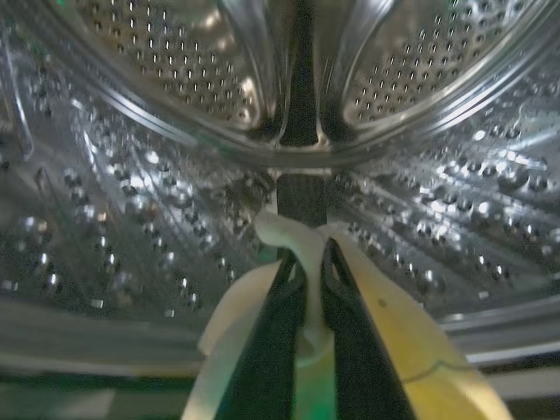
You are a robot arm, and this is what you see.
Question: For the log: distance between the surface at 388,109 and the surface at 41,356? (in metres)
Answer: 0.347 metres

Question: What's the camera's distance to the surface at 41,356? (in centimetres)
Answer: 14.0 centimetres

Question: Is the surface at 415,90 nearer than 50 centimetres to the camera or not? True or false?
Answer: true

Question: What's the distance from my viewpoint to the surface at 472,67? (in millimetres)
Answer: 266 millimetres

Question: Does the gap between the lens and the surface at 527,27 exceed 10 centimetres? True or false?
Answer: true

